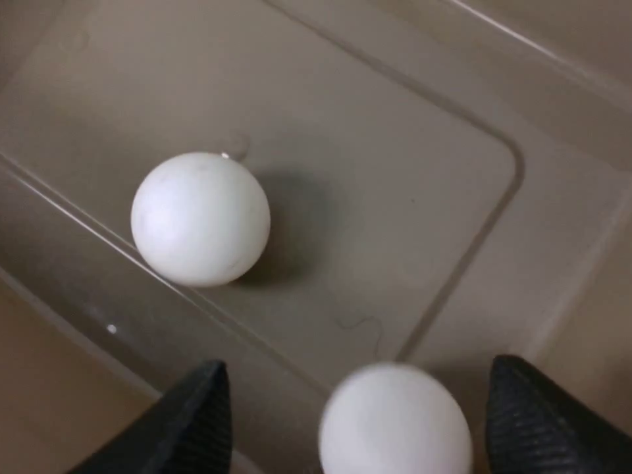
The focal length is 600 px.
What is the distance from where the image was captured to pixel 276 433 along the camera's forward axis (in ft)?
0.62

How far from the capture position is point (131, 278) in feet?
0.68

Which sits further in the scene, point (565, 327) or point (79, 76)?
point (79, 76)

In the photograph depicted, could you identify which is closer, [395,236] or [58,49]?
[395,236]

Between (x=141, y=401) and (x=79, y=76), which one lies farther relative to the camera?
(x=79, y=76)

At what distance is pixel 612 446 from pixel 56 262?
18.6 cm

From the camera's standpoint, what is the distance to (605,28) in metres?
0.19

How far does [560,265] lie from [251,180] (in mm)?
99

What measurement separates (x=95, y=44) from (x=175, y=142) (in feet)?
0.17

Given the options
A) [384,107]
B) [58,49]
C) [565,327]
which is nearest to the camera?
[565,327]

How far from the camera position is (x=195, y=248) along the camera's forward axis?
164 mm

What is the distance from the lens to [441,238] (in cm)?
19.3

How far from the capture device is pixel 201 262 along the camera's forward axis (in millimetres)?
166

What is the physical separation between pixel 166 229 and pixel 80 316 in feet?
0.19

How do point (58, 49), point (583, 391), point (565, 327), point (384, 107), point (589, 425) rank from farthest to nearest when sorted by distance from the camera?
point (58, 49) > point (384, 107) > point (565, 327) > point (583, 391) > point (589, 425)

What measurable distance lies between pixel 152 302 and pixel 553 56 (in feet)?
0.52

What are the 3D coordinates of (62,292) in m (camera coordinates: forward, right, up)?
(0.205, -0.085, -0.019)

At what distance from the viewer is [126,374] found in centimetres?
19.3

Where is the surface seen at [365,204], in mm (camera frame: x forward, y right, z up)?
(199, 17, 11)

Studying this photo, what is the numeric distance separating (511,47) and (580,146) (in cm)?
4.1

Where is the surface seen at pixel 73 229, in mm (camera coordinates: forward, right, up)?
(212, -85, 3)

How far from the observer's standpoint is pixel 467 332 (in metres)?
0.19

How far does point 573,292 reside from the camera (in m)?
0.18
